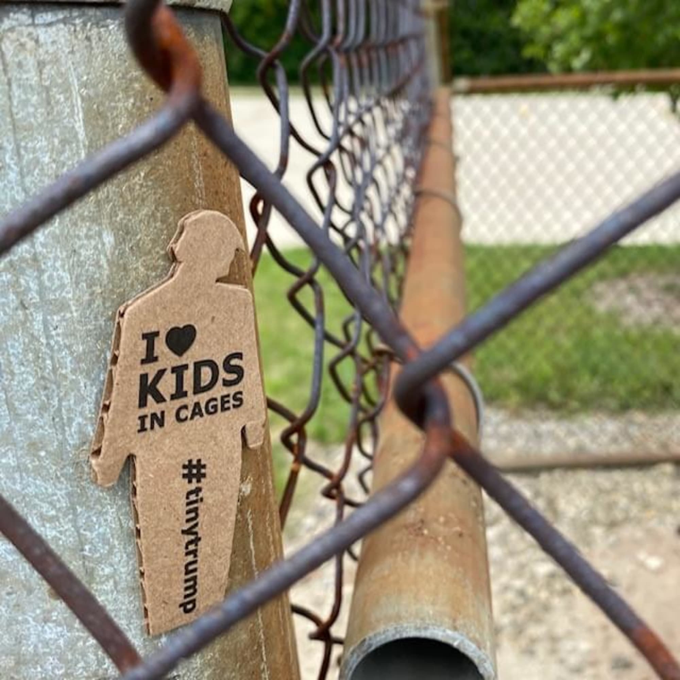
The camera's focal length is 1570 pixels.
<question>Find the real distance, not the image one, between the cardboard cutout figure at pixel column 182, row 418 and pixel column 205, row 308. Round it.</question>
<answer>Roughly 2 cm</answer>
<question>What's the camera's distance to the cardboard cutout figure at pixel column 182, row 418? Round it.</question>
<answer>Roughly 28 cm</answer>
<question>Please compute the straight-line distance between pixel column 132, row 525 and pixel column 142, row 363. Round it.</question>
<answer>Roughly 3 cm</answer>
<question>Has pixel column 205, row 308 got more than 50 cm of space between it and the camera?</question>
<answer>No</answer>
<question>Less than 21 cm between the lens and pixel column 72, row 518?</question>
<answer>No</answer>
